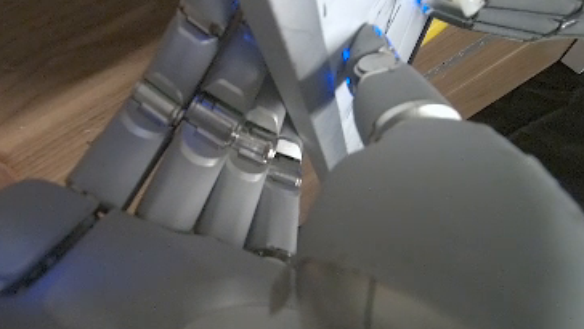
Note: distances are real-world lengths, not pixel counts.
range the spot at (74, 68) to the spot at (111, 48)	2.6 cm
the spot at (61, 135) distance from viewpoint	24.1 cm
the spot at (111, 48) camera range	21.7 cm
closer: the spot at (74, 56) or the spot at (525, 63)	the spot at (74, 56)
